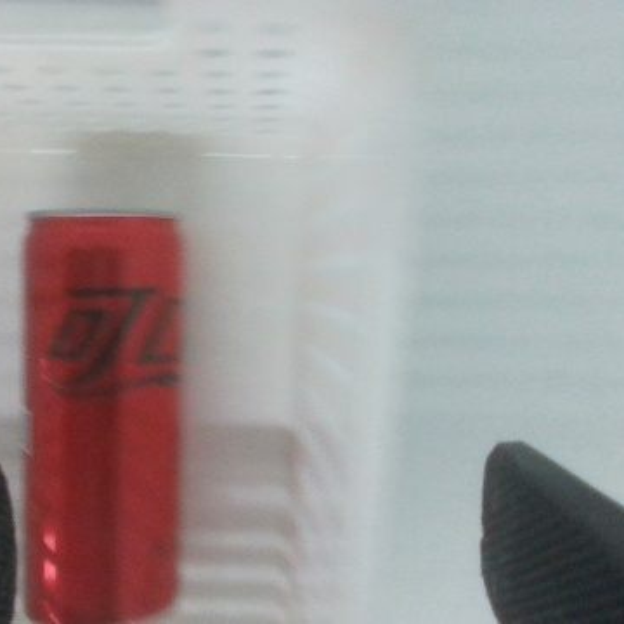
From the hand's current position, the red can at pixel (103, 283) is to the left.
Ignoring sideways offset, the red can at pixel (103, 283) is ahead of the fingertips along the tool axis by 5 in.
